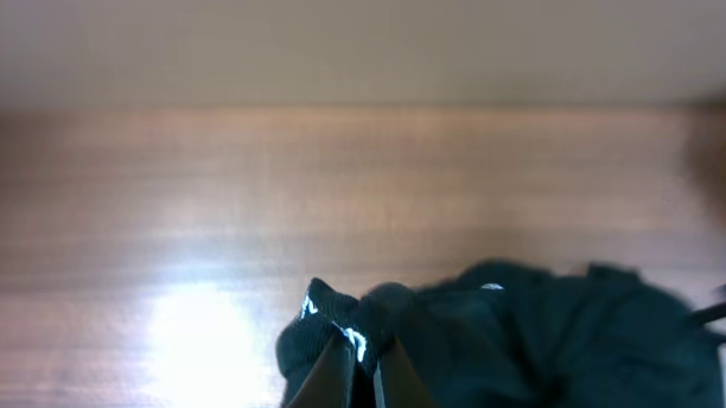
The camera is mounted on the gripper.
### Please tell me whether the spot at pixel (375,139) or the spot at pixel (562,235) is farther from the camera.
the spot at pixel (375,139)

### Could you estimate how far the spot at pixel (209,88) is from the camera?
52.1 cm

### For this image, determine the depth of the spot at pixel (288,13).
40.9 cm

